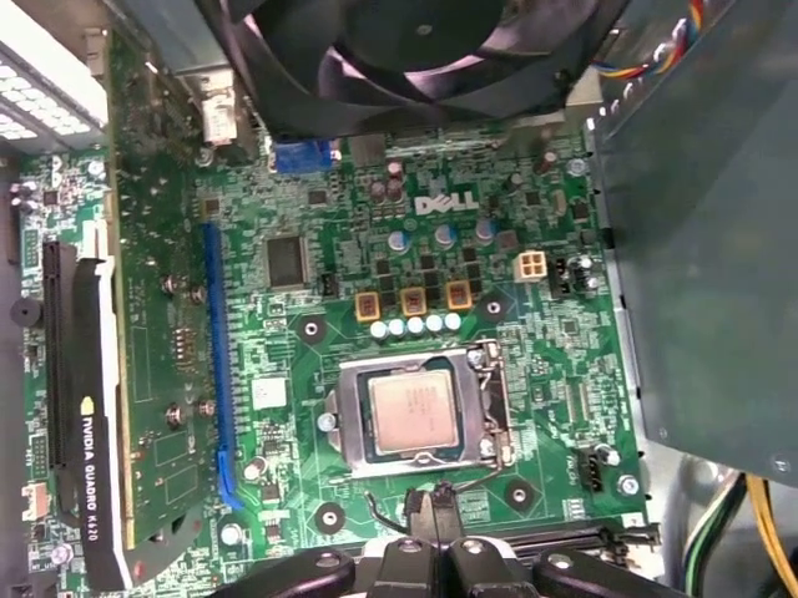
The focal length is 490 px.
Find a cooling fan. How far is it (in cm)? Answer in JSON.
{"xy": [412, 51], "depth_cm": 12.1}
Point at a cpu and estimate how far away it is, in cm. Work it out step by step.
Location: (412, 412)
Opposite edges: (371, 417), (455, 408)
Span in the image = √((455 - 371)² + (417 - 408)²) = 84 px
Real span ≈ 3.3 cm
Distance from the camera = focal length · real span / span in the image = 490 · 3.3 / 84 = 19.2 cm
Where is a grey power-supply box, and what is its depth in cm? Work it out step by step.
Location: (698, 249)
Opposite edges: (697, 42), (697, 455)
Span in the image = 455 - 42 = 413 px
Real span ≈ 13.5 cm
Distance from the camera = focal length · real span / span in the image = 490 · 13.5 / 413 = 16.0 cm
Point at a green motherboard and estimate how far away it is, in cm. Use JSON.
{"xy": [375, 238], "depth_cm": 20.8}
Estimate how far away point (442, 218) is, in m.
0.209
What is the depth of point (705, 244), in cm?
15.5
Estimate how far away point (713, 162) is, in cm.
14.6
